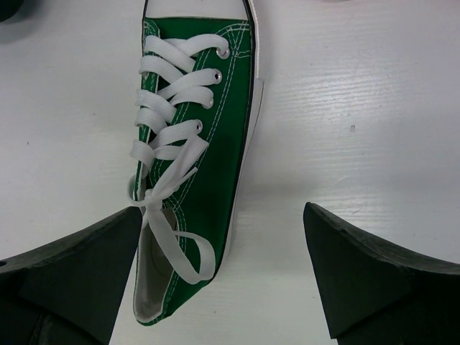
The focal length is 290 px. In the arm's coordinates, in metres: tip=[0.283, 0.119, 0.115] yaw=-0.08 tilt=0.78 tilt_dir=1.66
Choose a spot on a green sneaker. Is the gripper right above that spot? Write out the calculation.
Green sneaker: at (200, 95)
Where the gripper would land: (244, 186)
Gap right in the image ≈ -0.017 m
Gap up in the image ≈ 0.064 m
Image right, in the arm's axes = (cos(yaw), sin(yaw)) = (cos(-0.08), sin(-0.08)) = (0.997, -0.080)
Image up, in the arm's axes = (-sin(yaw), cos(yaw)) = (0.080, 0.997)
Move = gap right × image right + gap up × image up = -0.017 × (0.997, -0.080) + 0.064 × (0.080, 0.997) = (-0.012, 0.065) m
New position = tip + move = (0.283, 0.119) + (-0.012, 0.065) = (0.271, 0.184) m
Distance to move = √((-0.012)² + 0.065²) = 0.066 m
Lined up (within 0.02 m)? 0.066 ≥ 0.02, so no
